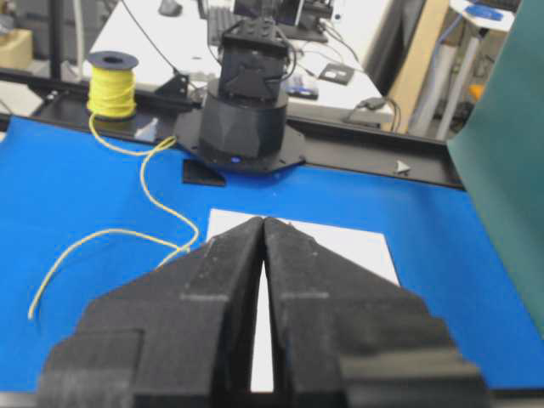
Check whether the distance from the camera to the yellow spool located at <112, 82> exceeds 53 centimeters. Return a boolean.
Answer:
True
What's the distance to the spot at <379, 213> from the camera position, in cm? Round it.
Answer:
Roughly 74 centimeters
The spot at <440, 172> is it farther from camera than the spot at <504, 154>? Return a boolean.
Answer:
True
